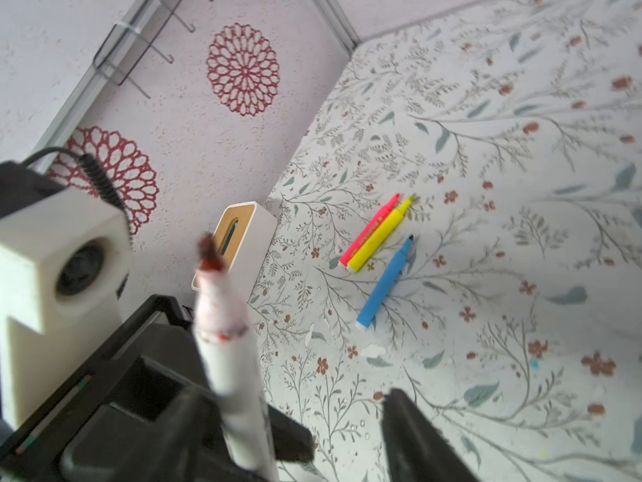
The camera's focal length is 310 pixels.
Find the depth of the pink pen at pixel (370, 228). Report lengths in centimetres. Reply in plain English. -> Relative to the camera, the pink pen at pixel (370, 228) sits at a depth of 42 cm.
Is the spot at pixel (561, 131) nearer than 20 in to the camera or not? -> Yep.
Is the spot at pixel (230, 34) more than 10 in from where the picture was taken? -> Yep.
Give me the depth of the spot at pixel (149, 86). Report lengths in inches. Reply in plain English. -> The range from the camera to the spot at pixel (149, 86) is 21 in.
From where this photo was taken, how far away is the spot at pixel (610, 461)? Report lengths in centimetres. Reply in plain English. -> Seen from the camera, the spot at pixel (610, 461) lies at a depth of 22 cm.
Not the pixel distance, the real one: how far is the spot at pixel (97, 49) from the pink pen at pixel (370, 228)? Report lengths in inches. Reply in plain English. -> The estimated distance from the pink pen at pixel (370, 228) to the spot at pixel (97, 49) is 21 in.
